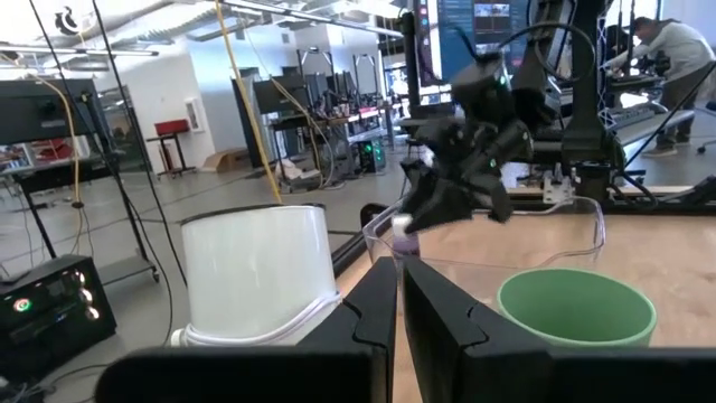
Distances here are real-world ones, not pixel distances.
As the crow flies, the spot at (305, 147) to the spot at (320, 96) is 69.2 centimeters.
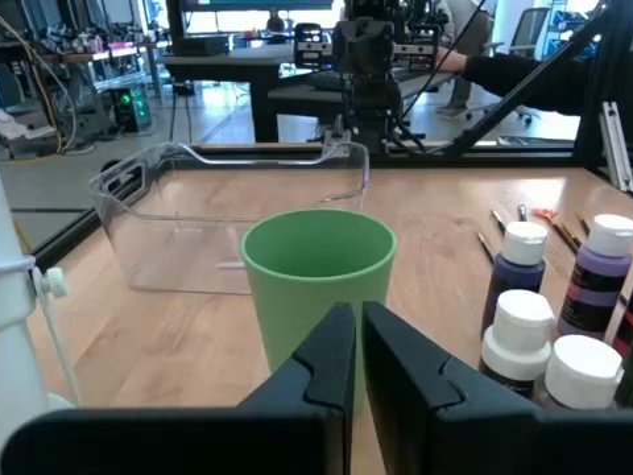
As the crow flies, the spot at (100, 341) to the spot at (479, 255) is 38.3 centimeters.
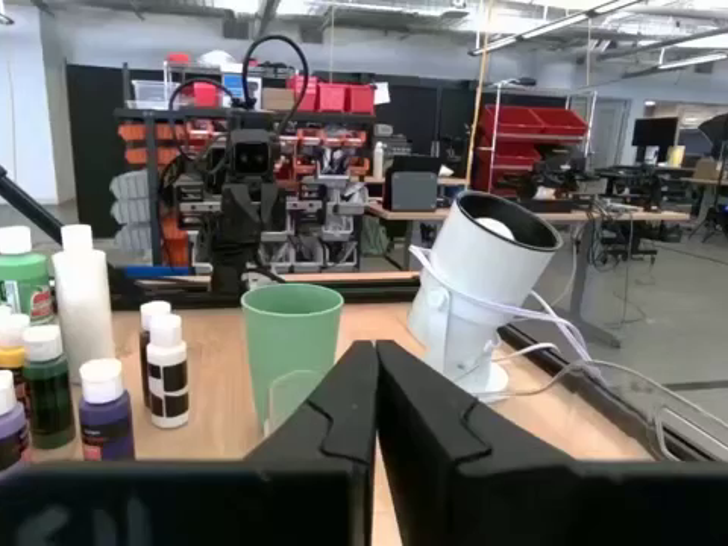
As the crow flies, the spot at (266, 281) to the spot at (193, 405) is 33.6 centimeters.
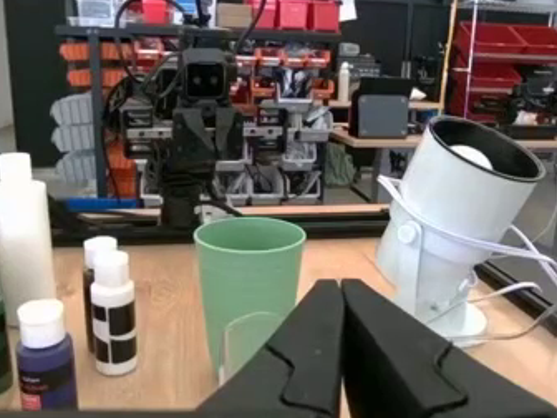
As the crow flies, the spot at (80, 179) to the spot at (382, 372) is 269.9 centimeters.
